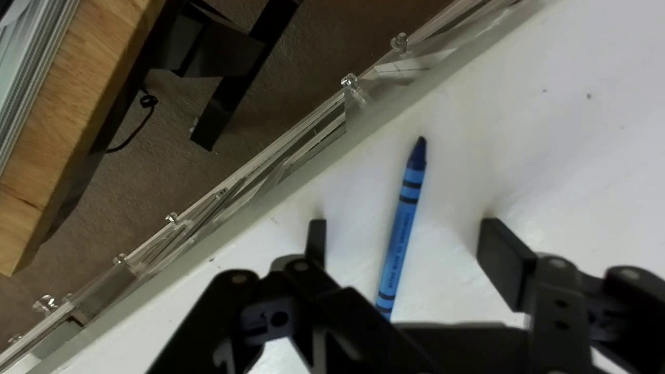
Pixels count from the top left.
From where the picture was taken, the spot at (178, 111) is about one thousand ninety-five millimetres away.
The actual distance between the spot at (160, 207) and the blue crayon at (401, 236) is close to one thousand one hundred eighty-one millimetres.
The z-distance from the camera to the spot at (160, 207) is one thousand one hundred ninety-seven millimetres.
